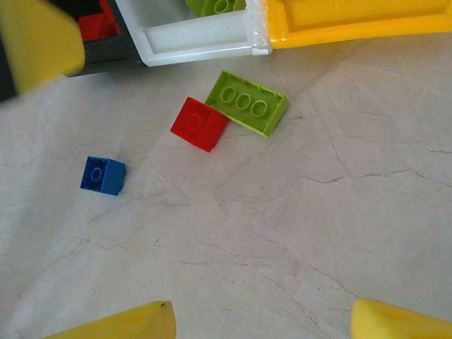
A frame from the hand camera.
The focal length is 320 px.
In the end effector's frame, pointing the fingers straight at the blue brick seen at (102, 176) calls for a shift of 14.2 cm left and 3.8 cm down.
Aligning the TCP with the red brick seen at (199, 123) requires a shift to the left.
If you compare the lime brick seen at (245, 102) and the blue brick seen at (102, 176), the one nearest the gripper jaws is the lime brick.
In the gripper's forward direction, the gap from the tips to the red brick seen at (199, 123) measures 17.7 cm.
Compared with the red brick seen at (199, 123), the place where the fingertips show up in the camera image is lower.
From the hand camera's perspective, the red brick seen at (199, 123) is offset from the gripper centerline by 1.4 cm up.
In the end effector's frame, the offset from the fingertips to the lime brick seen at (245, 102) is 1.0 cm left, 2.8 cm up and 18.4 cm forward.
